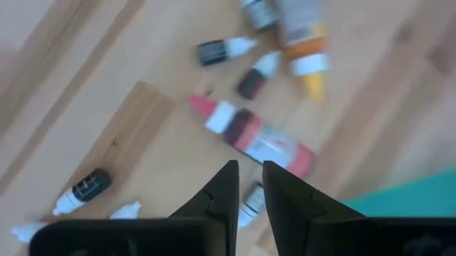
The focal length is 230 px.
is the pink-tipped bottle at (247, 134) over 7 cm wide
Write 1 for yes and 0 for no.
0
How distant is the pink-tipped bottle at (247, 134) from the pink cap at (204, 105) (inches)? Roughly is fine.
approx. 2 in
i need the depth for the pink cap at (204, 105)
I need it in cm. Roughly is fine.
approx. 21 cm
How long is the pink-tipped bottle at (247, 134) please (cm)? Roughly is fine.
approx. 13 cm
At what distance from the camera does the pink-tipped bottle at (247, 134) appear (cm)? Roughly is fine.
approx. 18 cm
